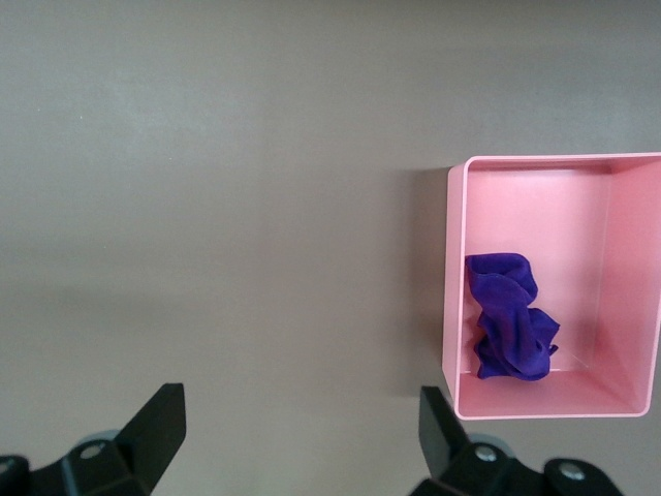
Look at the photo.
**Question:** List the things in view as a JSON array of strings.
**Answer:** ["pink bin", "purple cloth", "black gripper fingers", "grey surface"]

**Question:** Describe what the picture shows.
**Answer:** A crumpled purple cloth lies inside a pink bin on a plain grey surface, with two black gripper fingers at the bottom edge.

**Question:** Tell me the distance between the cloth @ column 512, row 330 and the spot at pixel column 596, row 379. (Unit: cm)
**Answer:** They're about 17.2 centimeters apart.

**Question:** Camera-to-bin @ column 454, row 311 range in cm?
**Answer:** 50.3 centimeters from the camera.

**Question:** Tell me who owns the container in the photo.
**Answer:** The photo doesn't show who owns the container.

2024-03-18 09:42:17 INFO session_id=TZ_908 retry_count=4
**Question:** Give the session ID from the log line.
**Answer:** TZ_908

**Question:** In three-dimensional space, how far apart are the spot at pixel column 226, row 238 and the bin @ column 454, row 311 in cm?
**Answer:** roughly 32.0 centimeters

